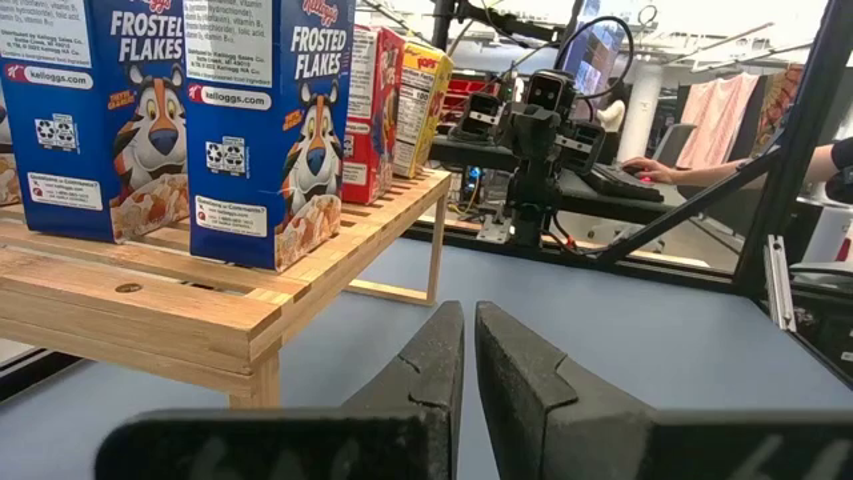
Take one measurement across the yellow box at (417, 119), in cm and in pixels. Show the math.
True span ≈ 11.7 cm
Edge pixels: (407, 176), (430, 49)
Apparent span = √((430 - 407)² + (176 - 49)²) = 129 px
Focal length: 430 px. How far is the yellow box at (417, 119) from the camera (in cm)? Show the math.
Distance from the camera = focal length · true span / apparent span = 430 · 11.7 / 129 = 39.0 cm
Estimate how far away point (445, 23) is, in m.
1.188
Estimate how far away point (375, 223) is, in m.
0.275
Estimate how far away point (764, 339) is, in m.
0.550
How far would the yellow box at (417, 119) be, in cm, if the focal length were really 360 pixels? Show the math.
Distance from the camera = focal length · true span / apparent span = 360 · 11.7 / 129 = 32.7 cm
